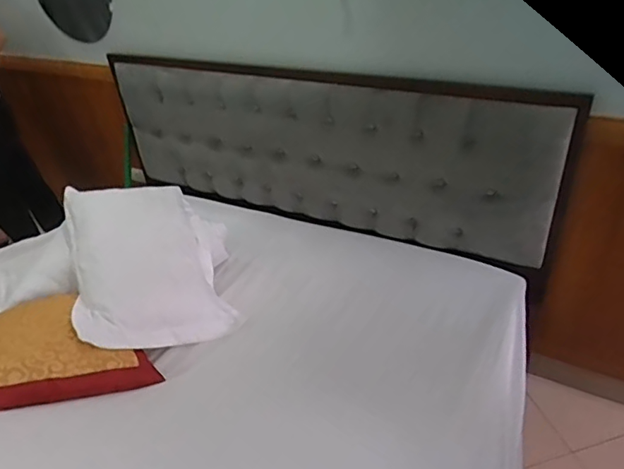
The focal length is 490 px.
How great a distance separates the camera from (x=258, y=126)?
5.638ft

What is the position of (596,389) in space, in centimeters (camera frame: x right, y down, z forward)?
(91.9, 50.0, 159.5)

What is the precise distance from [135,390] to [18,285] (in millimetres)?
638

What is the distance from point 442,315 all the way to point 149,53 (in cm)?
142.7

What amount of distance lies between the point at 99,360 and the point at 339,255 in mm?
898

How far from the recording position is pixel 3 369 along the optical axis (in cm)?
109.8

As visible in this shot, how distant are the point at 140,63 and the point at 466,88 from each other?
1232mm

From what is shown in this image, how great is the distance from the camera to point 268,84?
160.9cm

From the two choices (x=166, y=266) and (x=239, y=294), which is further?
(x=239, y=294)

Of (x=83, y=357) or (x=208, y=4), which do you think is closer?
(x=83, y=357)

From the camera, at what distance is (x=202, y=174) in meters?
2.03

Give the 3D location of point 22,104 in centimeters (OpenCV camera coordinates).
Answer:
(-126.9, -57.0, 216.5)

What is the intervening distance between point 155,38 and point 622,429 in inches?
80.92

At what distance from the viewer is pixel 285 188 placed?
1845 millimetres

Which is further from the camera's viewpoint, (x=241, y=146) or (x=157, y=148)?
(x=157, y=148)

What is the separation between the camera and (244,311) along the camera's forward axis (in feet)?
5.03

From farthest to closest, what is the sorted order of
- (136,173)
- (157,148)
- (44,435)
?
(136,173)
(157,148)
(44,435)

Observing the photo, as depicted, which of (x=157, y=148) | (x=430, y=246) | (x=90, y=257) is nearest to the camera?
(x=90, y=257)

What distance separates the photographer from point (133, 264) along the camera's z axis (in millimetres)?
1427

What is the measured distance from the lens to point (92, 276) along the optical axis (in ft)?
4.52

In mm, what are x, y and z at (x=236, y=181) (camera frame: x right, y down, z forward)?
(-301, -211, 1960)

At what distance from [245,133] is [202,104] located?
0.20m

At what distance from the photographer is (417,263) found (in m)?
1.66
